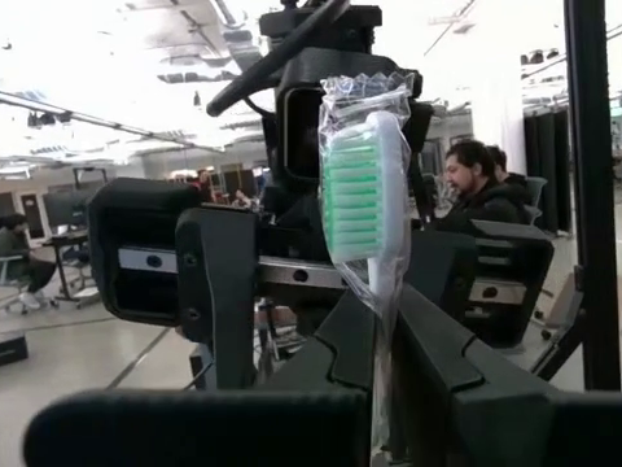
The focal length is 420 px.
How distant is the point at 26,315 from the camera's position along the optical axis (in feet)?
16.926

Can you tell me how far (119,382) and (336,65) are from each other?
140.70 inches

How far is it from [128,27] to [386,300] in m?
5.500

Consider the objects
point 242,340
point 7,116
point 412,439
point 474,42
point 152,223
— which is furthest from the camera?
point 7,116

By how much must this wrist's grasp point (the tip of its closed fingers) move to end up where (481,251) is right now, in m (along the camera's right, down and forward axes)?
(0.054, -0.013, 0.065)

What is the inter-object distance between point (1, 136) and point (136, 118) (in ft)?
5.061

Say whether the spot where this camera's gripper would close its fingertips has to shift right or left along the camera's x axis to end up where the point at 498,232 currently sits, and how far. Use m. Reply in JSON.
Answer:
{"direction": "right", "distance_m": 0.059}

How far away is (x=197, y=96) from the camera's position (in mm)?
5513

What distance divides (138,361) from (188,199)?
3.819m

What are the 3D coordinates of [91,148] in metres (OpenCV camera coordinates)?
(-2.809, -1.090, 5.604)

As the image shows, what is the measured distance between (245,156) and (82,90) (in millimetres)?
2100

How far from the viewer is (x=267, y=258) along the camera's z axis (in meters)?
0.181

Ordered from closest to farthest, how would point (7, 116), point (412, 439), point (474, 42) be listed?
1. point (412, 439)
2. point (474, 42)
3. point (7, 116)

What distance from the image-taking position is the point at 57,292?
5.375 m

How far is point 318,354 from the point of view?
6.8 centimetres

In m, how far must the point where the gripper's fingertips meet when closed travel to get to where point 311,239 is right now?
0.076

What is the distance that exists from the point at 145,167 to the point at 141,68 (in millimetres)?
1218

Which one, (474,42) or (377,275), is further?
(474,42)

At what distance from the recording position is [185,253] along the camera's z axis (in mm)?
161

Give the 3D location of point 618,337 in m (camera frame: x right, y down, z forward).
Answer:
(0.411, 0.139, 0.524)

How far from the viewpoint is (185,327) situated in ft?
0.567

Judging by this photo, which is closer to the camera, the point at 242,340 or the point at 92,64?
the point at 242,340

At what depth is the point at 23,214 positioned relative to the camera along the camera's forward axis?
17.127 feet

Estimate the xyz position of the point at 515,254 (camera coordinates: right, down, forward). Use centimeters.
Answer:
(8.7, 0.9, 17.3)

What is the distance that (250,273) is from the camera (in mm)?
152

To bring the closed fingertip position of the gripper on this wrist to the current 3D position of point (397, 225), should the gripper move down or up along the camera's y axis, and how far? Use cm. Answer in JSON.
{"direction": "up", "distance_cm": 2.2}

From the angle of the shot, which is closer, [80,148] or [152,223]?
[152,223]
